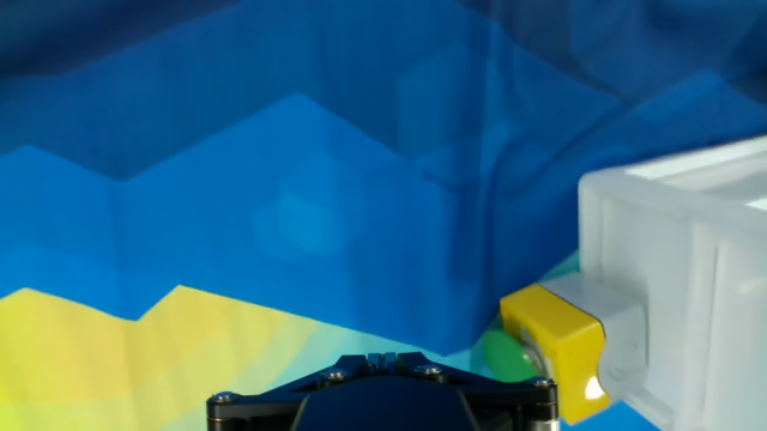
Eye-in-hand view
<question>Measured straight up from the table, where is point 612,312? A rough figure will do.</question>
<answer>Its height is 65 millimetres.</answer>
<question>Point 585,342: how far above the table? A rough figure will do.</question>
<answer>It's 71 millimetres up.</answer>
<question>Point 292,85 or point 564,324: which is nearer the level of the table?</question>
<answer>It's point 292,85.</answer>
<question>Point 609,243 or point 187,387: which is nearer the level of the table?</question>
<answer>It's point 187,387.</answer>
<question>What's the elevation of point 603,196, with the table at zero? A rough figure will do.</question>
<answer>It's 19 millimetres up.</answer>
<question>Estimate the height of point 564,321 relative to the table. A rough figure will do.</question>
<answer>Its height is 55 millimetres.</answer>
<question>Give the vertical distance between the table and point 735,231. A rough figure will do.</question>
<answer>It's 121 millimetres up.</answer>
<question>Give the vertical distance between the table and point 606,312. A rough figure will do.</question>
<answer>It's 63 millimetres up.</answer>
